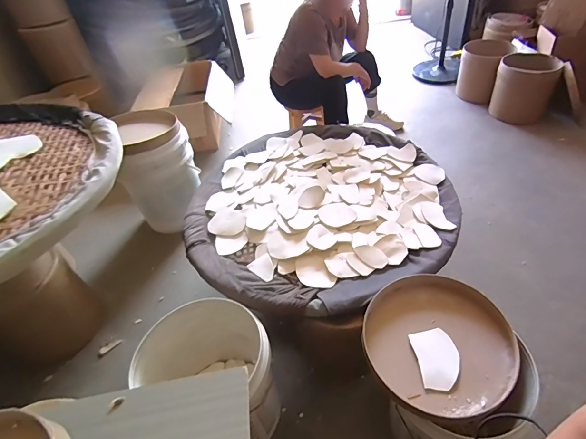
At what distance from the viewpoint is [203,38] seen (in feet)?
7.866

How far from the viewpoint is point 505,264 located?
1151 millimetres

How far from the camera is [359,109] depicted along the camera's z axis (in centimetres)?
184.3

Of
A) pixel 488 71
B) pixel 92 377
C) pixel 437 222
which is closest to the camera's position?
pixel 437 222

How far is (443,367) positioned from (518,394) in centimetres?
13.5

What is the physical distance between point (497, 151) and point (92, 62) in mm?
2388

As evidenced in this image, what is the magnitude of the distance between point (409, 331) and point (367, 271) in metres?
0.201

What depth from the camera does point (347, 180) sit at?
1.175 meters

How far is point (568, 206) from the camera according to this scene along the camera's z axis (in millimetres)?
1318

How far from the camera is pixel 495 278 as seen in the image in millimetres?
1123

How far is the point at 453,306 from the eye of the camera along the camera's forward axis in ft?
2.472

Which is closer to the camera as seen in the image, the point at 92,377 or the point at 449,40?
the point at 92,377

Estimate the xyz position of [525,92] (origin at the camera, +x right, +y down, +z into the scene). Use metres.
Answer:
(1.103, -0.603, 1.601)

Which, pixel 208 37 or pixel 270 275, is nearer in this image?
pixel 270 275

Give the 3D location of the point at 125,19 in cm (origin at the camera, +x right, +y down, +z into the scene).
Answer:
(-98.2, -118.7, 221.9)

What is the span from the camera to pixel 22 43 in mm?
2191

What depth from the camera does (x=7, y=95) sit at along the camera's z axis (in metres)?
1.927

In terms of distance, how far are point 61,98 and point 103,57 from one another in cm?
64.9

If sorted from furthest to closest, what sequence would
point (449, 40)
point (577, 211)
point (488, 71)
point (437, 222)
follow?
point (449, 40) → point (488, 71) → point (577, 211) → point (437, 222)

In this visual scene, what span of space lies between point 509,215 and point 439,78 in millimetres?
1150

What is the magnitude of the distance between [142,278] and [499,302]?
128.9cm

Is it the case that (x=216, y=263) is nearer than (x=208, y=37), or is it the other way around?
(x=216, y=263)

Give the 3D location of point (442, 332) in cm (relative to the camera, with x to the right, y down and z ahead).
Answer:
(31.6, 23.9, 72.7)
